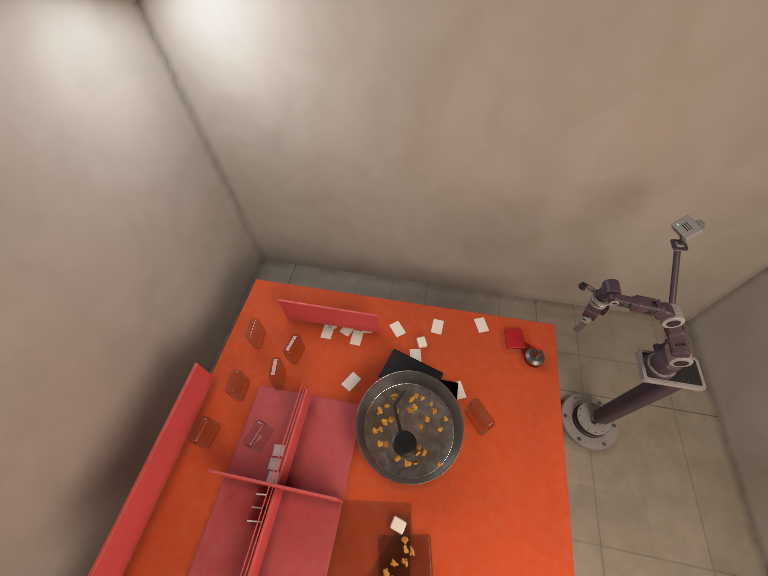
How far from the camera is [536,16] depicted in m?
1.424

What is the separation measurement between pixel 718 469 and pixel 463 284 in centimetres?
201.4

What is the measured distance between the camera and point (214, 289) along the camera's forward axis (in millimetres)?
2599

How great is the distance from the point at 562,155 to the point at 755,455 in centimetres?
215.1

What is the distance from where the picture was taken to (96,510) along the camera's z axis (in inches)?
73.01

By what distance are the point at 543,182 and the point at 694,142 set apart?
670 mm

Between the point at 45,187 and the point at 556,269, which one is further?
the point at 556,269

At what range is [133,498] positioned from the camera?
4.774ft

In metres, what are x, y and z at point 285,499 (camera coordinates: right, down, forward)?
(-0.438, 0.940, 1.588)

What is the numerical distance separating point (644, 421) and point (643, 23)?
2333 mm

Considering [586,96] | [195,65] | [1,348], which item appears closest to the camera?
[1,348]

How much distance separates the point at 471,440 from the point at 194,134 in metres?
2.328

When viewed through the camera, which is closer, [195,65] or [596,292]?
[596,292]

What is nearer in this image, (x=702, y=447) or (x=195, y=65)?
(x=195, y=65)

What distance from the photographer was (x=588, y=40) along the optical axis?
4.780 ft

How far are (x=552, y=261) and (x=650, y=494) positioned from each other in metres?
1.569

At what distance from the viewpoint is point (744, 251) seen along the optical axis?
2.181 m

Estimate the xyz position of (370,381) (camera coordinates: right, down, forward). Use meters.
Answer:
(-0.071, 0.495, 1.889)

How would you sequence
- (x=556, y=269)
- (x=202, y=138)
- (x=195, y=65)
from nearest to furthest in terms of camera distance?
(x=195, y=65) → (x=202, y=138) → (x=556, y=269)

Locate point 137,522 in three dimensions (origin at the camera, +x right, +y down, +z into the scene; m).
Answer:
(-1.034, 0.984, 1.498)

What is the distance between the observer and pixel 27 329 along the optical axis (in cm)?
140.3

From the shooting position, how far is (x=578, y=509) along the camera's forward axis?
2.163m

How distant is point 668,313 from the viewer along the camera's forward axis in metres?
1.267
